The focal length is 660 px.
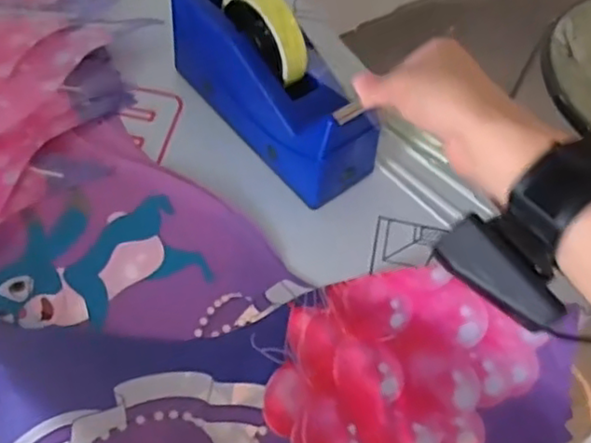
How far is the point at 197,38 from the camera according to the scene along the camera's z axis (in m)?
0.553

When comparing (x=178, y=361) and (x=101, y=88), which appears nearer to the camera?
(x=178, y=361)

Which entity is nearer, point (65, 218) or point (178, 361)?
point (178, 361)

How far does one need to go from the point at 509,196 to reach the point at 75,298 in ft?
1.058

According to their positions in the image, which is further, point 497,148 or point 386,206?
point 386,206

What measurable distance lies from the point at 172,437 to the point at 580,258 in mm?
279

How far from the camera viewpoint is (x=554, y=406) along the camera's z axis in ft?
1.519

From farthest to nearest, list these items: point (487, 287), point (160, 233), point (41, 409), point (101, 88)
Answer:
1. point (101, 88)
2. point (160, 233)
3. point (41, 409)
4. point (487, 287)

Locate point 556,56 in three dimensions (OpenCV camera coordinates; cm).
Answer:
(29.4, -18.6, 74.2)

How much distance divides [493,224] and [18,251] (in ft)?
1.181

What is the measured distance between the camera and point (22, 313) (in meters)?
0.480

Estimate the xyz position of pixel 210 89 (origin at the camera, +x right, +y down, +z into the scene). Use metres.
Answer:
(-0.076, -0.117, 0.585)

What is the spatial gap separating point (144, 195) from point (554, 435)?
361mm

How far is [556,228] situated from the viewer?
0.321m

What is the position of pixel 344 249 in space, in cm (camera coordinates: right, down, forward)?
(4.0, 2.3, 53.1)

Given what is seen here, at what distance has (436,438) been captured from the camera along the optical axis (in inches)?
17.71

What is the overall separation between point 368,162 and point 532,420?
23.1 cm

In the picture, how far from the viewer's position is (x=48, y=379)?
1.470 feet

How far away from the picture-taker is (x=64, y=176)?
0.546m

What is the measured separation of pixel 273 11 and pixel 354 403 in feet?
0.970

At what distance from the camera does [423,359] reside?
484 mm

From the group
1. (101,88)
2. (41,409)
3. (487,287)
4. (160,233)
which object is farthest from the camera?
(101,88)

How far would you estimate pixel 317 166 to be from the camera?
50.9cm
